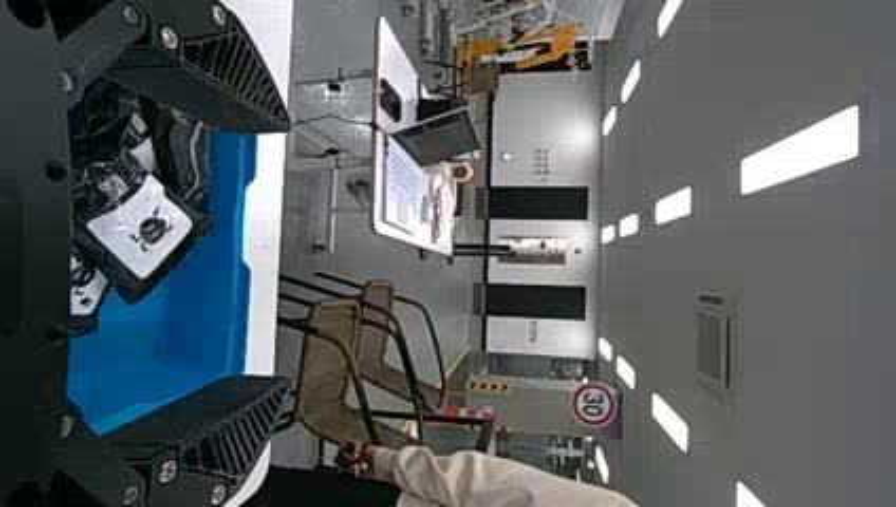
the red-rimmed round sign located at 594,404 width (metres): 0.47
